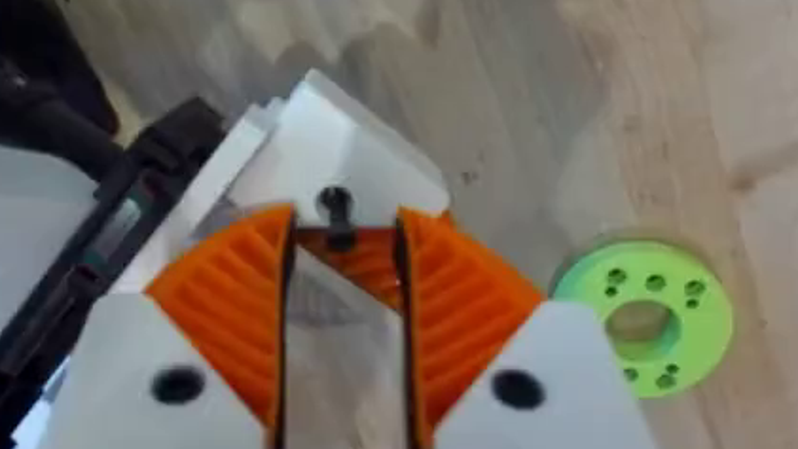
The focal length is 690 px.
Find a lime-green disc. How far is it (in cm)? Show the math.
Position in the image: (637, 275)
Endpoints: (601, 247), (708, 373)
Apparent size = √((708 - 601)² + (373 - 247)²) = 165 px
Physical size ≈ 9.1 cm
Distance = focal length · physical size / apparent size = 690 · 9.1 / 165 = 38.1 cm
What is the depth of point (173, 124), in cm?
19.4
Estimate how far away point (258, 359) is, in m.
0.127
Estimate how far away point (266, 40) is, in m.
0.368
